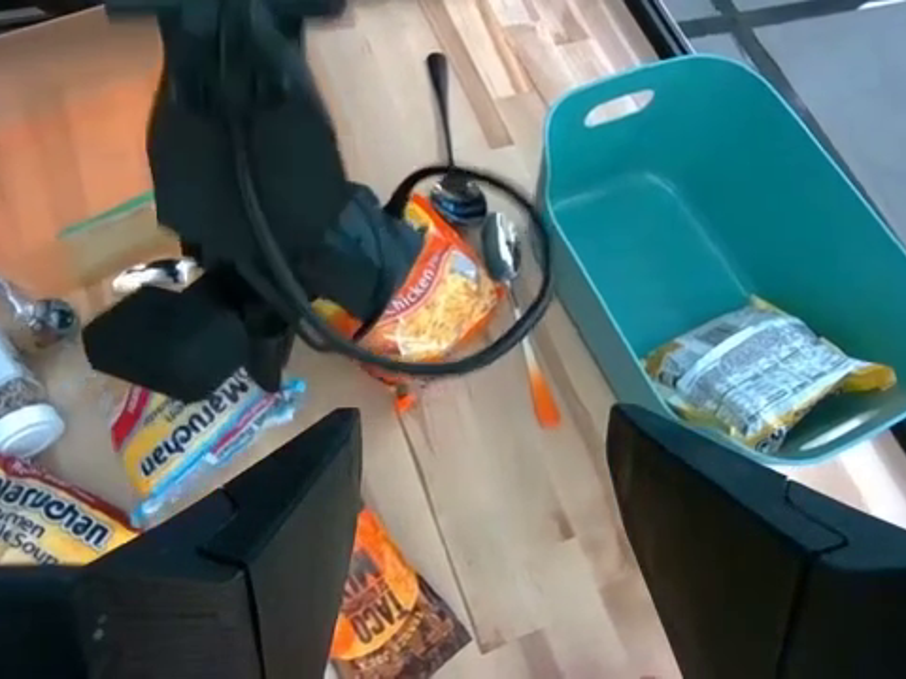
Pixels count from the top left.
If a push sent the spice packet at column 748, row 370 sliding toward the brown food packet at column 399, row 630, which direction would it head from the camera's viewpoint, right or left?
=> Left
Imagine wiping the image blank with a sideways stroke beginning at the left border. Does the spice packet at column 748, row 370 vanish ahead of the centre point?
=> No
